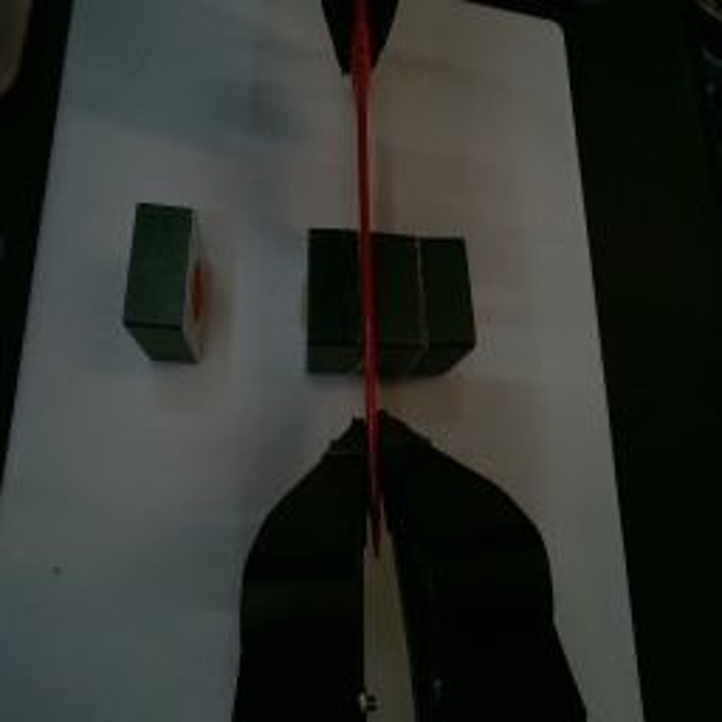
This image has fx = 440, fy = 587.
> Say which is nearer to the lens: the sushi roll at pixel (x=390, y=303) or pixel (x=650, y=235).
the sushi roll at pixel (x=390, y=303)
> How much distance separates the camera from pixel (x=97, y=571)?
15.6 cm
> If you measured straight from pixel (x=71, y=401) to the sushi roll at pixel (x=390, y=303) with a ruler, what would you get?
12.5 cm
